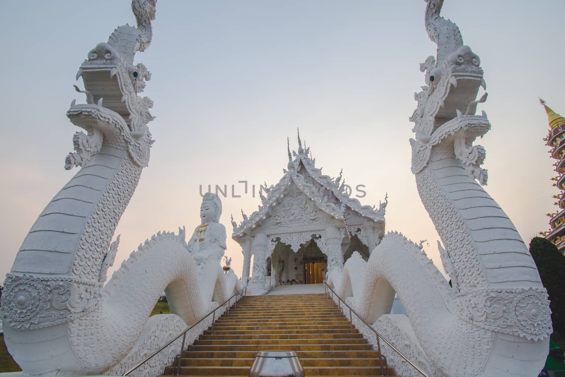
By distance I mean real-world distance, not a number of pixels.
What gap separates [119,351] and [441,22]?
520 cm

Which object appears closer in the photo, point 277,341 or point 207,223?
point 277,341

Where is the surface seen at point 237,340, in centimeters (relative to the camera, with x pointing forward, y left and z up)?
(501, 76, -258)

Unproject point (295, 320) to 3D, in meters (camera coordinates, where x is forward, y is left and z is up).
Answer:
(6.07, -0.27, -2.71)

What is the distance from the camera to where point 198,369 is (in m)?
4.07

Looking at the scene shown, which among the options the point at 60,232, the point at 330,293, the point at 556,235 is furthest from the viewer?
the point at 556,235

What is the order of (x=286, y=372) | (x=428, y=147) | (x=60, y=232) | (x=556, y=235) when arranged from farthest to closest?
1. (x=556, y=235)
2. (x=428, y=147)
3. (x=60, y=232)
4. (x=286, y=372)

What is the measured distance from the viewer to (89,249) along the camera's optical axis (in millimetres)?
2563

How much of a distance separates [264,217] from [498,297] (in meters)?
8.53

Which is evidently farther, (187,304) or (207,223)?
(207,223)

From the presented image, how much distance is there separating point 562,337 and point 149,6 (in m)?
14.7

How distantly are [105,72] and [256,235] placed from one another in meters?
8.21

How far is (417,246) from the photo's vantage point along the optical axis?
141 inches

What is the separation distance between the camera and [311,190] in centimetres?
1060

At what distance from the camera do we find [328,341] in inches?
193

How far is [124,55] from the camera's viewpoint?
3511 mm

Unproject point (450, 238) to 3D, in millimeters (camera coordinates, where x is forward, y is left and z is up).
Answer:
(3023, -1720, -511)

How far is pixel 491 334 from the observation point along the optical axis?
2.40 m

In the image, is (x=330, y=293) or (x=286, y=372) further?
(x=330, y=293)

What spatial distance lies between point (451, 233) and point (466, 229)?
0.18m

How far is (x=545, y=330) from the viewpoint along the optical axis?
2.33 m

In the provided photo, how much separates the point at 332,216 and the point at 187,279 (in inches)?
252

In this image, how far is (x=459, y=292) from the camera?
2.80m
